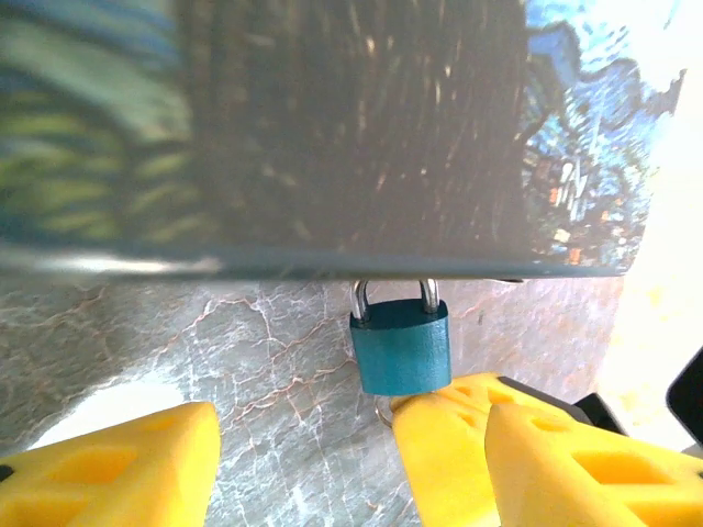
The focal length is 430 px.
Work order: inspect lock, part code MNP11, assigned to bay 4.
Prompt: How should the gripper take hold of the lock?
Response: Grip the body gently by its sides.

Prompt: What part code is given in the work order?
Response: The part code is MNP11.

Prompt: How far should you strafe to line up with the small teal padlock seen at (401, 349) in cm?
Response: right 1.3

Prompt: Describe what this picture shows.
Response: A teal padlock with a silver shackle sits under a dark, shiny object, in front of a grey veined stone-like surface, with yellow gripper fingers close by.

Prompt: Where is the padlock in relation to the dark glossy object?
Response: The padlock is just below the bottom edge of the dark glossy object.

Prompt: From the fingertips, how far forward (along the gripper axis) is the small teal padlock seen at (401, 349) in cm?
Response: 2.4

